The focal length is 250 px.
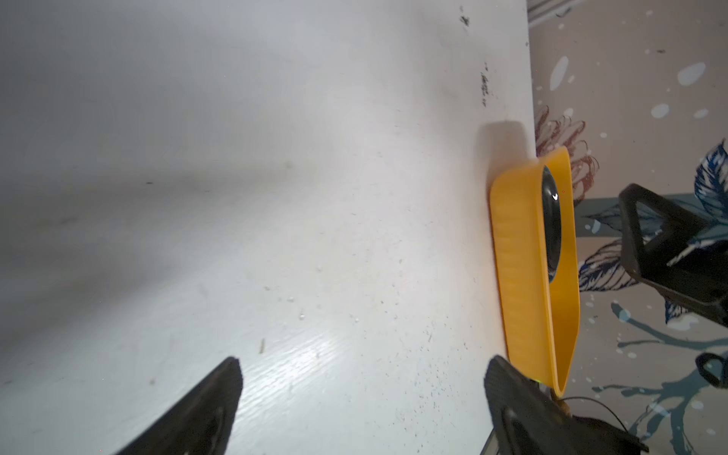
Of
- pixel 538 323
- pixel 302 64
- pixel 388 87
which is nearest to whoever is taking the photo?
pixel 302 64

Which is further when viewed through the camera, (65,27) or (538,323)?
(538,323)

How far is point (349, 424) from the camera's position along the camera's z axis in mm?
199

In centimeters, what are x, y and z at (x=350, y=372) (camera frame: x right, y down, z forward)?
(-0.9, 11.0, 20.1)

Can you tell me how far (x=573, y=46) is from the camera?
56.9 cm

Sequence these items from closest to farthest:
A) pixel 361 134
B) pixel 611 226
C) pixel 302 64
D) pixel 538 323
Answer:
pixel 302 64 → pixel 361 134 → pixel 538 323 → pixel 611 226

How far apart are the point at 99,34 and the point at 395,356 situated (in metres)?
0.273

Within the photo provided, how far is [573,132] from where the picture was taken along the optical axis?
1.940ft

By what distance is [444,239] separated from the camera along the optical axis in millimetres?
302

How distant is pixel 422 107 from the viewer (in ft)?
0.910

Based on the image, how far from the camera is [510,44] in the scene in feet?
1.586

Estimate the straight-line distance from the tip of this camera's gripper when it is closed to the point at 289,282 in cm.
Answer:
8.7

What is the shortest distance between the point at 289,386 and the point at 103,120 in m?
0.164

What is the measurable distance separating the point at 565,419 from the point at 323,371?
15.2cm

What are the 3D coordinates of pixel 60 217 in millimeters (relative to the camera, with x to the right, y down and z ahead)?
(-119, -2, 100)

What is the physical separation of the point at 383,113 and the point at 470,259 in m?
0.223

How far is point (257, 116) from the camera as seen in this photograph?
0.155m

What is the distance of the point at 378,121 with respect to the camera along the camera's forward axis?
230 mm

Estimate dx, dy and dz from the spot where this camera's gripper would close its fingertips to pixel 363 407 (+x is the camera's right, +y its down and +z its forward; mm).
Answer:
(1, 91, 115)

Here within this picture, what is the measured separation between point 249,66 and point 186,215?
0.090 m

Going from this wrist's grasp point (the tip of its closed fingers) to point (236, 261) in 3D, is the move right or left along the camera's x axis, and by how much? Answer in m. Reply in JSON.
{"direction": "left", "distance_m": 0.071}

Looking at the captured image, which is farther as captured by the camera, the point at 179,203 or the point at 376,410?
the point at 376,410

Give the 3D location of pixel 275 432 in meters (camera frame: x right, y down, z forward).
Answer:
(-0.054, 0.122, 0.158)

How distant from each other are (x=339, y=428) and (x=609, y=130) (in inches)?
28.71

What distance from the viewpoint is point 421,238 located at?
0.270m

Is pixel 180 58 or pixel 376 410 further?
pixel 376 410

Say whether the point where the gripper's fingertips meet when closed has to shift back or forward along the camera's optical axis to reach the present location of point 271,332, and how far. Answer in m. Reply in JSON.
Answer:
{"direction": "forward", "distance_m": 0.064}
